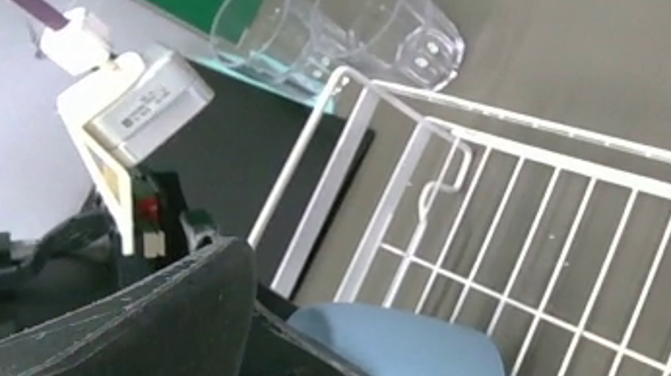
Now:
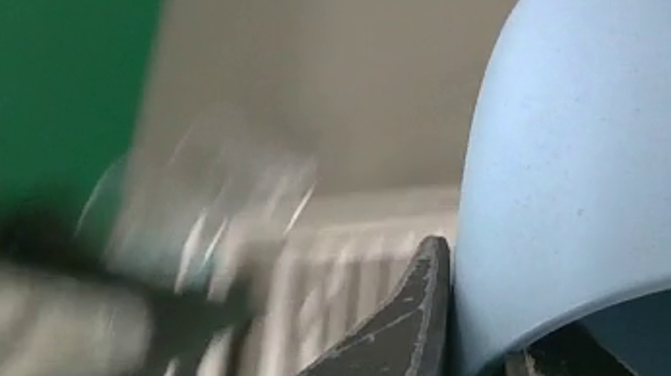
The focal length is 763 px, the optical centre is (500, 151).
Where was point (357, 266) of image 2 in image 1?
[502, 157]
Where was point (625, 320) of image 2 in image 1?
moved
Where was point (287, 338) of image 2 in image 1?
[400, 204]
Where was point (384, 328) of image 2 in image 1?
on the gripper
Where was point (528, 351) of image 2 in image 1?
on the gripper
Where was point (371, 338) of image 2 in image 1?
on the gripper
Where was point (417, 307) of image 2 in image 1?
on the gripper
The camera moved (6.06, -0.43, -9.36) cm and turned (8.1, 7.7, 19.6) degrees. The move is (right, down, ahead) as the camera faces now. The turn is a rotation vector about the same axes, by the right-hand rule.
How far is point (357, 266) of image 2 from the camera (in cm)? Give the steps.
Same point in image 1: (502, 157)
Lens distortion: small
With the camera's turn undone = (502, 157) rotated by (-8.1, -7.7, -19.6) degrees = (421, 281)
Shift in x = 421 - 357 = 64 px
Pixels from centre = 421 - 500 = -79 px
Depth = (focal length * move right - pixels from centre * move ahead) / shift = (763 * 6.06 - (-79) * (-9.36)) / 64 = (4623.78 - 739.44) / 64 = 3884.34 / 64 = 60.7 cm
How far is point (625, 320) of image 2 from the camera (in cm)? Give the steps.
Same point in image 1: it moved, so can't triangulate
Depth ~ 15.4 cm
